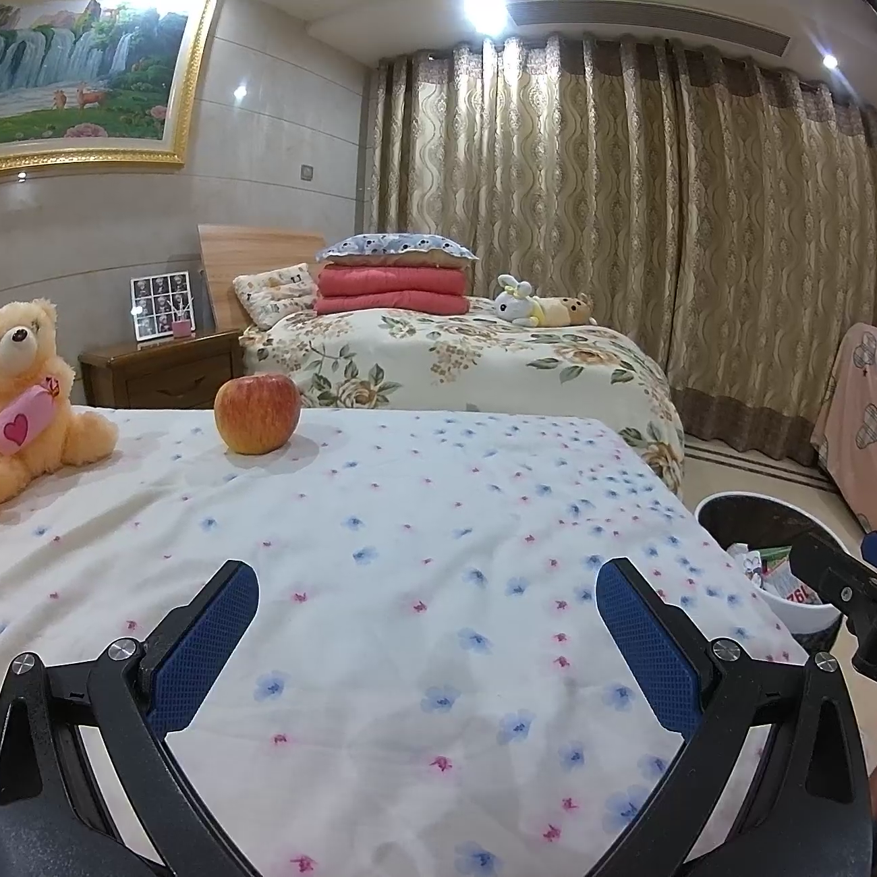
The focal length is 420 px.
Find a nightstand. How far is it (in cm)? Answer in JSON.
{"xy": [164, 372], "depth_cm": 113.3}
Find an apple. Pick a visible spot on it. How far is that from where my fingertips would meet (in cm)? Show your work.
Where the fingertips would meet: at (422, 552), depth ≈ 13.1 cm
Apple: at (256, 413), depth ≈ 37.2 cm
Forward = object depth − fingertip depth = 37.2 − 13.1 = 24.1 cm
Right of the fingertips ≈ -15.8 cm
Down from the fingertips ≈ -6.3 cm
Total distance = √(forward² + right² + down²) = √(24.1² + (-15.8)² + (-6.3)²) = 29.5 cm
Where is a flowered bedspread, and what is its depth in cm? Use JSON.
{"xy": [376, 540], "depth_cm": 27.7}
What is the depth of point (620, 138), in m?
1.530
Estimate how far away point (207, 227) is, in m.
1.373
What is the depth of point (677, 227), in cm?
154.0
